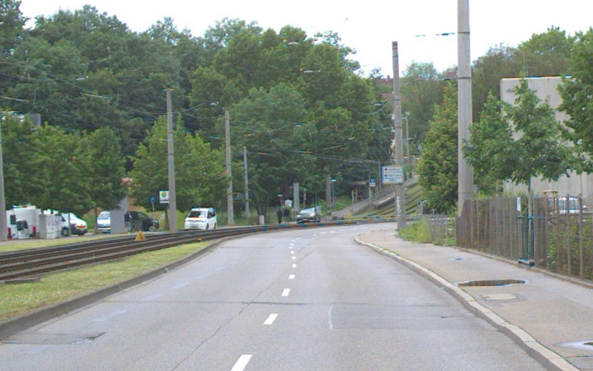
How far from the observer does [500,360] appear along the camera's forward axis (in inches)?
858

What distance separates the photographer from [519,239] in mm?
55941

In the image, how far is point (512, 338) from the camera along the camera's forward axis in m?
25.4

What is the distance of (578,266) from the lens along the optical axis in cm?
4263

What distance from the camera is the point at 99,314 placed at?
30.4 metres

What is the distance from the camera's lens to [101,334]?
26.1 m

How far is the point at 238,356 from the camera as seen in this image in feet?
73.5

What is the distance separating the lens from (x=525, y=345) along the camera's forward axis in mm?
24298

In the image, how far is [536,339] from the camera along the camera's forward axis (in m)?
24.8
